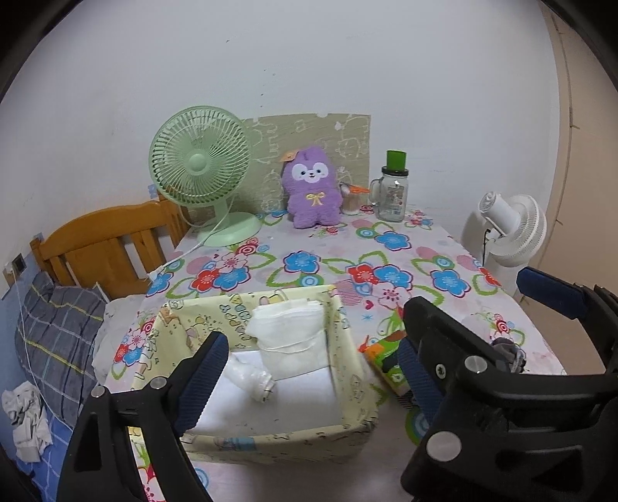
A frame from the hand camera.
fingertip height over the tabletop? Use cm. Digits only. 14.8
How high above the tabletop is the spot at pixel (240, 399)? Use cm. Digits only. 0.0
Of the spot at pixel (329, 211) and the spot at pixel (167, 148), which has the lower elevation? spot at pixel (329, 211)
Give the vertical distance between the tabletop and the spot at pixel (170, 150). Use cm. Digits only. 24.9
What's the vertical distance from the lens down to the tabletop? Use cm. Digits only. 25.0
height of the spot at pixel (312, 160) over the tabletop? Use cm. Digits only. 15.8
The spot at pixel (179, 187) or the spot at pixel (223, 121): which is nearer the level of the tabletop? spot at pixel (179, 187)
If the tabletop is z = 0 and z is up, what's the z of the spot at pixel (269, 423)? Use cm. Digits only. 0.0
